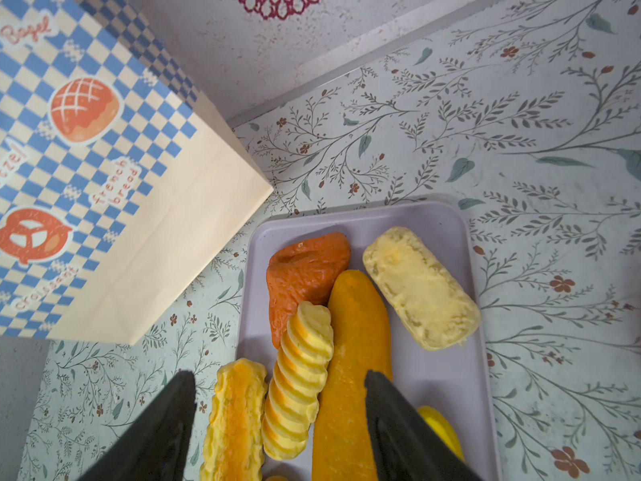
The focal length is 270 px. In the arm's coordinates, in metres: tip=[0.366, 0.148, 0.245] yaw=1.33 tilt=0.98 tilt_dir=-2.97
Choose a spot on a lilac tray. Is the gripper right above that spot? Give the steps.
Lilac tray: pixel (441, 379)
Spot straight below the gripper: (390, 366)
Error right in the image ≈ 0.044 m
Error up in the image ≈ -0.011 m
Image right, in the arm's axes = (cos(yaw), sin(yaw)) = (cos(1.33), sin(1.33)) = (0.238, 0.971)
Image up, in the arm's axes = (-sin(yaw), cos(yaw)) = (-0.971, 0.238)
Move = error right * image right + error up * image up = 0.044 * (0.238, 0.971) + (-0.011) * (-0.971, 0.238) = (0.021, 0.040) m
New position = tip + move = (0.366, 0.148) + (0.021, 0.040) = (0.387, 0.188) m
Length of the move = sqrt(0.021^2 + 0.040^2) = 0.045 m
Lined up (within 0.02 m)? 0.045 >= 0.02, so no
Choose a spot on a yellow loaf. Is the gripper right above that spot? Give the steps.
Yellow loaf: pixel (305, 353)
Spot straight below the gripper: (390, 366)
Error right in the image ≈ -0.056 m
Error up in the image ≈ 0.012 m
Image right, in the arm's axes = (cos(yaw), sin(yaw)) = (cos(1.33), sin(1.33)) = (0.238, 0.971)
Image up, in the arm's axes = (-sin(yaw), cos(yaw)) = (-0.971, 0.238)
Move = error right * image right + error up * image up = -0.056 * (0.238, 0.971) + 0.012 * (-0.971, 0.238) = (-0.025, -0.052) m
New position = tip + move = (0.366, 0.148) + (-0.025, -0.052) = (0.341, 0.096) m
Length of the move = sqrt((-0.025)^2 + (-0.052)^2) = 0.058 m
Lined up (within 0.02 m)? 0.058 >= 0.02, so no
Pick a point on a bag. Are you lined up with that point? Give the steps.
Bag: pixel (81, 181)
Spot straight below the gripper: (390, 366)
Error right in the image ≈ -0.195 m
Error up in the image ≈ 0.141 m
Image right, in the arm's axes = (cos(yaw), sin(yaw)) = (cos(1.33), sin(1.33)) = (0.238, 0.971)
Image up, in the arm's axes = (-sin(yaw), cos(yaw)) = (-0.971, 0.238)
Move = error right * image right + error up * image up = -0.195 * (0.238, 0.971) + 0.141 * (-0.971, 0.238) = (-0.183, -0.156) m
New position = tip + move = (0.366, 0.148) + (-0.183, -0.156) = (0.183, -0.008) m
Length of the move = sqrt((-0.183)^2 + (-0.156)^2) = 0.240 m
Lined up (within 0.02 m)? 0.240 >= 0.02, so no
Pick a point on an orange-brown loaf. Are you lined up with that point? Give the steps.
Orange-brown loaf: pixel (305, 267)
Spot straight below the gripper: (390, 366)
Error right in the image ≈ -0.069 m
Error up in the image ≈ 0.095 m
Image right, in the arm's axes = (cos(yaw), sin(yaw)) = (cos(1.33), sin(1.33)) = (0.238, 0.971)
Image up, in the arm's axes = (-sin(yaw), cos(yaw)) = (-0.971, 0.238)
Move = error right * image right + error up * image up = -0.069 * (0.238, 0.971) + 0.095 * (-0.971, 0.238) = (-0.109, -0.044) m
New position = tip + move = (0.366, 0.148) + (-0.109, -0.044) = (0.257, 0.104) m
Length of the move = sqrt((-0.109)^2 + (-0.044)^2) = 0.118 m
Lined up (within 0.02 m)? 0.118 >= 0.02, so no
